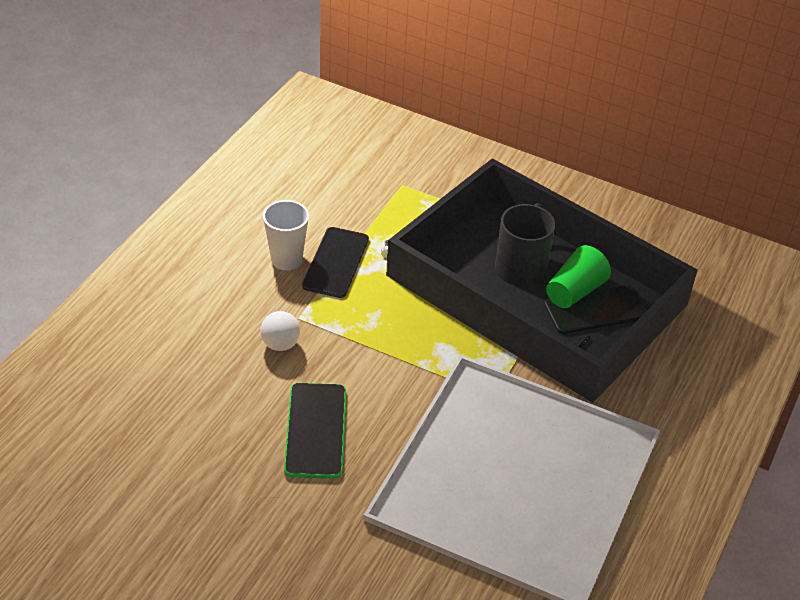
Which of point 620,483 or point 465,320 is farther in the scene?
point 465,320

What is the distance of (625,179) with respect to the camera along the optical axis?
2300 millimetres

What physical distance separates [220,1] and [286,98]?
144.9 cm

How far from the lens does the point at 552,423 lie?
1.820m

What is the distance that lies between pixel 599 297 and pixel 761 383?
0.878 ft

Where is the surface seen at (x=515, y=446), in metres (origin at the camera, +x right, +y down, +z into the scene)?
(0.157, 0.199, 1.788)

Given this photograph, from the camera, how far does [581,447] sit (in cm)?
179.2

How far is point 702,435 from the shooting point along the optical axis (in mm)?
1823

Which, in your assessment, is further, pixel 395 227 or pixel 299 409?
pixel 395 227

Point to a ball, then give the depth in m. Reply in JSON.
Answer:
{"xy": [280, 331], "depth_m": 1.857}

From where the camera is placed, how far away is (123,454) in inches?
69.04

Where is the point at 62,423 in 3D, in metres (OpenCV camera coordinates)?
(-0.458, 0.167, 1.786)

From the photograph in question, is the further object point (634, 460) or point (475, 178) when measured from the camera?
point (475, 178)

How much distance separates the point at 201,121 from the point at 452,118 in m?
1.059

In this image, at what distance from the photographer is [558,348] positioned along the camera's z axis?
1.837m

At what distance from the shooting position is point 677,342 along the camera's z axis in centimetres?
194.5

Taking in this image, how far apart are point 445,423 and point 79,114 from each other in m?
1.809

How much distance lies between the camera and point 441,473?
68.91 inches
